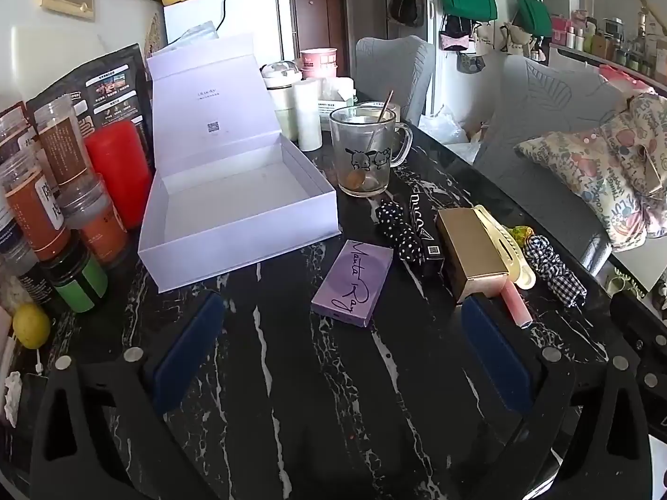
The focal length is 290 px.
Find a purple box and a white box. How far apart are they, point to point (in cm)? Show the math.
Purple box: pixel (349, 290), depth ≈ 24.9 cm
White box: pixel (235, 199), depth ≈ 40.8 cm
Offset in the image plane ≈ 18.5 cm
Depth offset = 40.8 - 24.9 = 15.9 cm
Total distance = √(offset in the image plane² + depth offset²) = √(18.5² + 15.9²) = 24.4 cm
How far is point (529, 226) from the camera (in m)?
0.325
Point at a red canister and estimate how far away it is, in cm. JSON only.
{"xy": [114, 148], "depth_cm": 30.2}
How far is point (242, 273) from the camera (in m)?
0.292
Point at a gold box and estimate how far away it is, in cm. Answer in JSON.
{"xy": [475, 269], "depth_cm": 22.8}
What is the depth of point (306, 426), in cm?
16.2
